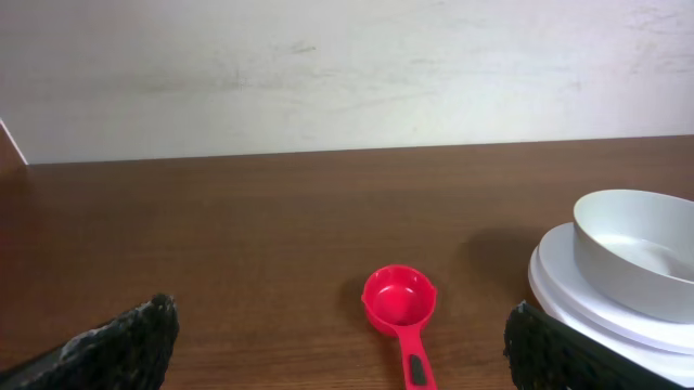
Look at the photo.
Q: What's the remaining forward stroke to the red scoop (inches)?
A: 6.8 inches
Q: From the tips of the fingers, how far is it to the bowl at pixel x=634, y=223 (inches)?
A: 13.2 inches
Q: Should you shift left or right to be lined up with the red scoop?
A: right
